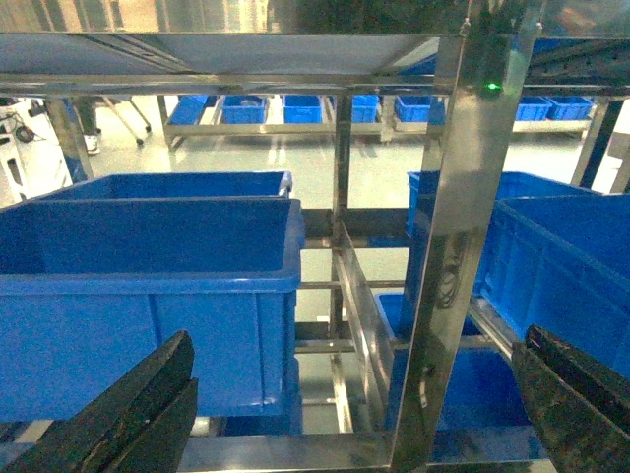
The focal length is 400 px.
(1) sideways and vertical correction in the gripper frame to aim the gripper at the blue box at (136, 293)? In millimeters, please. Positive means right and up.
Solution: [-177, -150]
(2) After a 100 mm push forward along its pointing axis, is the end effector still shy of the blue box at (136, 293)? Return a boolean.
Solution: True
